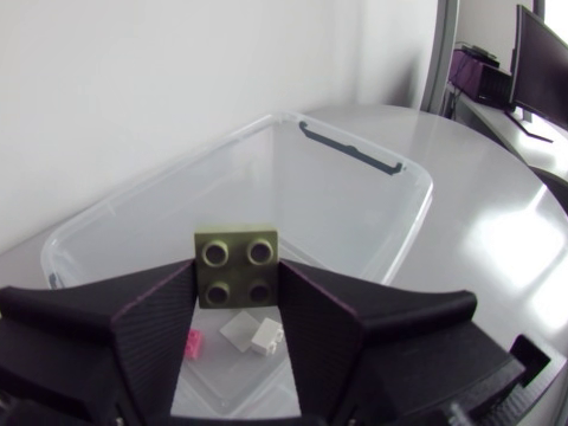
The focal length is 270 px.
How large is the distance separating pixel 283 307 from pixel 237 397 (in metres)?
0.210

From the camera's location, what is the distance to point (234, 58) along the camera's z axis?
0.463 meters

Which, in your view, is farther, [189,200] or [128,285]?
[189,200]

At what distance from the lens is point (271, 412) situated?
8.75 inches

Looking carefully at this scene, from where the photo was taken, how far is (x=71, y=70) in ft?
0.866

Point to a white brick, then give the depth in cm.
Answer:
(259, 337), 25.2 cm

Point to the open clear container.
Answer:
(94, 232)

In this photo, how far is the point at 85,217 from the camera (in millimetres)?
162

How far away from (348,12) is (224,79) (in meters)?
0.451

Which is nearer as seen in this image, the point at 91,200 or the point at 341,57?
the point at 91,200

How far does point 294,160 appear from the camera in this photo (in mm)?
308

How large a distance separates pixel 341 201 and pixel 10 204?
0.536m

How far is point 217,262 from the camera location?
0.099m

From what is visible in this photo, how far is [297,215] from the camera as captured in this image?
0.352 metres

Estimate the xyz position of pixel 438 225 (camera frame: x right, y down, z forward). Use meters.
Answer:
(0.276, 0.026, 0.420)

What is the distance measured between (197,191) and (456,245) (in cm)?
41.3

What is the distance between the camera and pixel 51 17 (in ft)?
0.618

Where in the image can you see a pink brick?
(191, 343)

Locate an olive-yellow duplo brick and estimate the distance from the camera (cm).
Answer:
(238, 266), 10.2 cm

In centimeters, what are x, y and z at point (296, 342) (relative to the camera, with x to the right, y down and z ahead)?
(0.6, 4.4, 8.4)
